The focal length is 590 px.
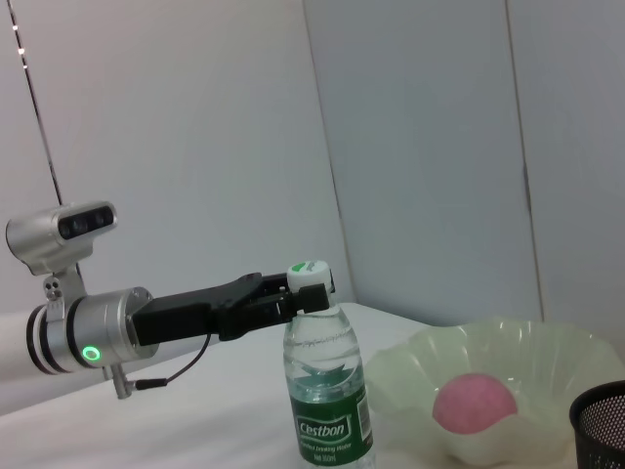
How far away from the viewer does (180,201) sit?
84.9 centimetres

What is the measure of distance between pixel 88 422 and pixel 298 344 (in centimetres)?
36.4

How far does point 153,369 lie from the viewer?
0.818 metres

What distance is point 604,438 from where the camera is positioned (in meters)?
0.342

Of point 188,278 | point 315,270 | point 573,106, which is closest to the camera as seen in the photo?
point 315,270

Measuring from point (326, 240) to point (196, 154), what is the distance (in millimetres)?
253

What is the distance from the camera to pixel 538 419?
1.687 feet

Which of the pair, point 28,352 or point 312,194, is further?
point 312,194

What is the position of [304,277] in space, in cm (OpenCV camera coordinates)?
(-1.1, 3.1, 43.3)

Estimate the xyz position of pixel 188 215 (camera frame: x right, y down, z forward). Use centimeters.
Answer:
(-18.9, -3.0, 85.7)

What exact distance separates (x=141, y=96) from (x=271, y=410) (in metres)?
0.459

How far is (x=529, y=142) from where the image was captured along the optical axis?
58.2 centimetres

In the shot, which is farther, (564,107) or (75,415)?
(75,415)

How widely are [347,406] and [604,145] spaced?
1.017ft

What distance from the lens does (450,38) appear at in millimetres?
647

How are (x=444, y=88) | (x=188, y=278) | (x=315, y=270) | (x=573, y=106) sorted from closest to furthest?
(x=315, y=270) → (x=573, y=106) → (x=444, y=88) → (x=188, y=278)

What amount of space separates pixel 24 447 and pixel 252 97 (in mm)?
546

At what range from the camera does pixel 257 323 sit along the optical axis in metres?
0.445

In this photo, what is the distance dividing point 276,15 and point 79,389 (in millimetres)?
608

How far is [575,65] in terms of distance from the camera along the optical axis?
51.6cm

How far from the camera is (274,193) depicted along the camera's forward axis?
3.017 ft

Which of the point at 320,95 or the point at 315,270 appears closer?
the point at 315,270

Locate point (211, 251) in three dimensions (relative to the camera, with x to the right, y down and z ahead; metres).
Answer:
(-0.160, 0.023, 0.878)
